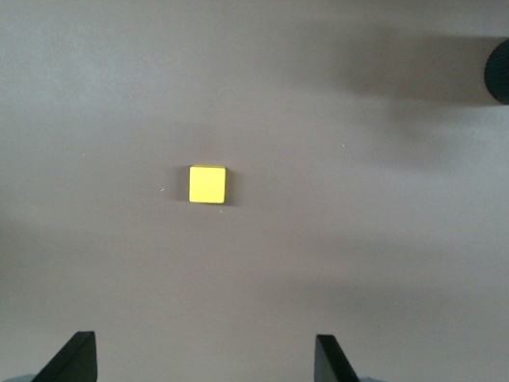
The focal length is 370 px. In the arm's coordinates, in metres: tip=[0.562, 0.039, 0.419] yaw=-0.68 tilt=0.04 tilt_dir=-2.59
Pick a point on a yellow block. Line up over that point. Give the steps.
Yellow block: pixel (206, 184)
Spot straight below the gripper: (227, 205)
Offset right in the image ~ -0.028 m
Offset up in the image ~ 0.036 m
Image right, in the arm's axes = (cos(yaw), sin(yaw)) = (cos(-0.68), sin(-0.68)) = (0.778, -0.629)
Image up, in the arm's axes = (-sin(yaw), cos(yaw)) = (0.629, 0.778)
Move = offset right * image right + offset up * image up = -0.028 * (0.778, -0.629) + 0.036 * (0.629, 0.778) = (0.001, 0.046) m
New position = tip + move = (0.562, 0.039) + (0.001, 0.046) = (0.563, 0.085) m
Length of the move = sqrt(0.001**2 + 0.046**2) = 0.046 m
Lined up to begin with (within 0.02 m)? 0.046 >= 0.02, so no
